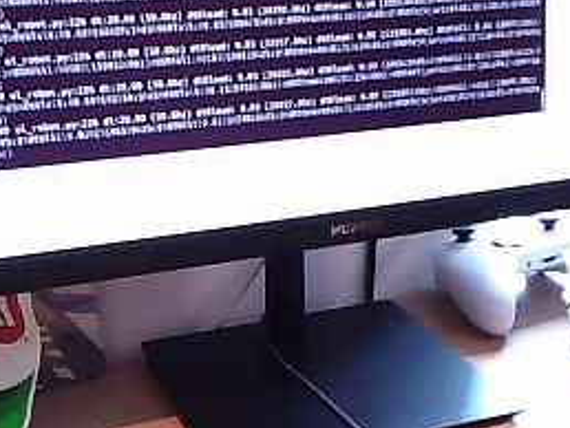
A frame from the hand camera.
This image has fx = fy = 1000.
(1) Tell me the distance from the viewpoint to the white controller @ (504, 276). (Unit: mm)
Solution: 671 millimeters
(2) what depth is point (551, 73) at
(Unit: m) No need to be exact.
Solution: 0.56 meters
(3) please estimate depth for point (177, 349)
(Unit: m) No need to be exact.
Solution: 0.65 meters
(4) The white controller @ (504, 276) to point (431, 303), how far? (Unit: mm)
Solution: 84 millimeters
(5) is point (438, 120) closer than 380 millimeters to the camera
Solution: No
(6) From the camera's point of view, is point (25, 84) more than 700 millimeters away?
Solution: No
